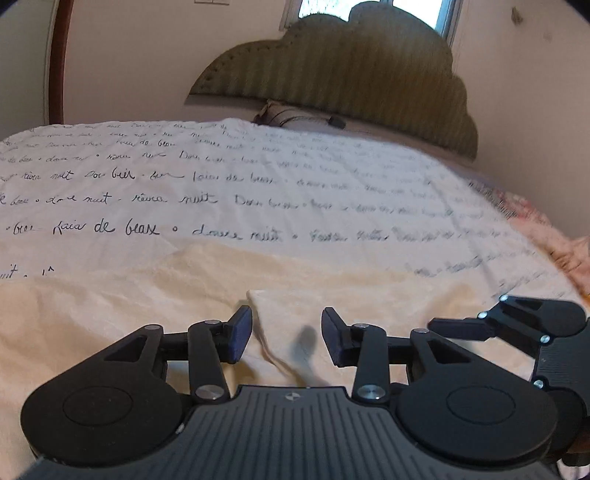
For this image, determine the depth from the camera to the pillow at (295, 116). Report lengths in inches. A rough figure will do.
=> About 42in.
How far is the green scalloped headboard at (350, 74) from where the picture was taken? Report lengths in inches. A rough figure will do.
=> About 50in.
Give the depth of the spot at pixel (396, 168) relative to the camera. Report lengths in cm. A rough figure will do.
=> About 60cm.
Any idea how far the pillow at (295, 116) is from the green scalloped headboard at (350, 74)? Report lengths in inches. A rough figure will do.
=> About 21in.
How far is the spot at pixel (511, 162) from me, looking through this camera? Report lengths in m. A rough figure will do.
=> About 1.56m.
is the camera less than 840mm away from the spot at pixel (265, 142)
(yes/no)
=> Yes.
